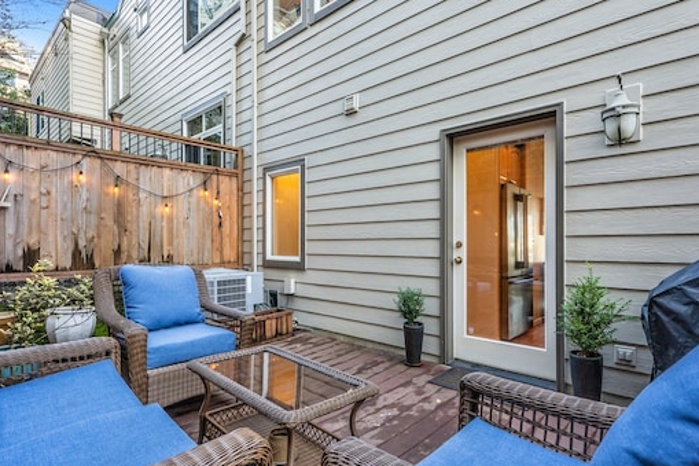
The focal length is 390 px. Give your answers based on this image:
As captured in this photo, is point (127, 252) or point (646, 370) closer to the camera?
point (646, 370)

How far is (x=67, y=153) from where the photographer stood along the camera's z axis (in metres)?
3.99

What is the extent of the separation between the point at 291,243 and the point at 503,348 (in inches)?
115

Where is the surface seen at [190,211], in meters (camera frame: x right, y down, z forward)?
(-2.11, -0.29, 5.00)

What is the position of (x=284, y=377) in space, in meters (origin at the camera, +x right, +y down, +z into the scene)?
(-0.36, 0.79, 2.09)

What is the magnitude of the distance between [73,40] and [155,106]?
12.3ft

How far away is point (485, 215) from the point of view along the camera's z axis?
138 inches

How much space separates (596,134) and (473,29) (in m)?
1.38

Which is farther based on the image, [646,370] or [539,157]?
[539,157]

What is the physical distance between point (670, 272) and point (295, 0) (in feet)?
16.5

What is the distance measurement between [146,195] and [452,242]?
3605 mm

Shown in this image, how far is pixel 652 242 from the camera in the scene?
2.57 m

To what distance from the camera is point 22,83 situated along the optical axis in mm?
10959

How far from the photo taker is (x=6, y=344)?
134 inches

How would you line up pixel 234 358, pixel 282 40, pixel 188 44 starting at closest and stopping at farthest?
pixel 234 358 → pixel 282 40 → pixel 188 44

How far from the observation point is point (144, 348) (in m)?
2.36

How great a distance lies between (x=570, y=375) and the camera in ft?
8.92

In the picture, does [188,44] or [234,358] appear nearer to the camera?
[234,358]

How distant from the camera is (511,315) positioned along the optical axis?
134 inches

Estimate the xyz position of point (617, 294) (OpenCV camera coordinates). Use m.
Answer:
(1.81, 0.42, 2.68)

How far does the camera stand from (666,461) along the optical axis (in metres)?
0.62

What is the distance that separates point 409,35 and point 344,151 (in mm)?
1321

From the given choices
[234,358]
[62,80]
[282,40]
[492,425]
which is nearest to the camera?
[492,425]
